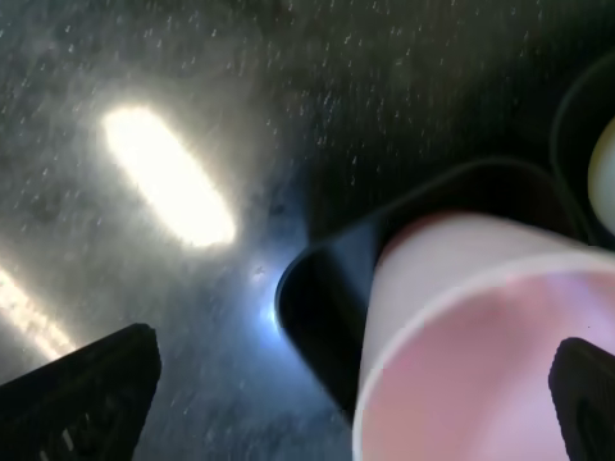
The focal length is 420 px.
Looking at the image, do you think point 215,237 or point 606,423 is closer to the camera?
point 606,423

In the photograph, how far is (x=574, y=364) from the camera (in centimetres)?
8.4

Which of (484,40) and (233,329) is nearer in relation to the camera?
(484,40)

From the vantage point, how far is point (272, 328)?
17.9 centimetres

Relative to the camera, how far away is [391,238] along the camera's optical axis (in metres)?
0.168

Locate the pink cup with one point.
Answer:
(510,334)

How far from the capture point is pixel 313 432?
0.624 feet

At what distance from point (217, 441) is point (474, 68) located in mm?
193

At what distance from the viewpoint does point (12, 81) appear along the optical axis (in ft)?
0.515

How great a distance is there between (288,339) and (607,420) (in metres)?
0.124

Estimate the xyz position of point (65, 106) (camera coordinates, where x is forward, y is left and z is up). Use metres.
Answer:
(0.158, 0.089, 0.046)

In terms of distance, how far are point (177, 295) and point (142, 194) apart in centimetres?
4.3

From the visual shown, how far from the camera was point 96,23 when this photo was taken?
0.498 ft

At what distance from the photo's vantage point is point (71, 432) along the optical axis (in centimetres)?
7.1

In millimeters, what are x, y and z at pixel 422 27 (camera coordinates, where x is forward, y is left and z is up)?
(151, -43, 75)

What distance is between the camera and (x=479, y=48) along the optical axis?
0.153m

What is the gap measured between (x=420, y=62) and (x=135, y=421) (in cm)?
14.6
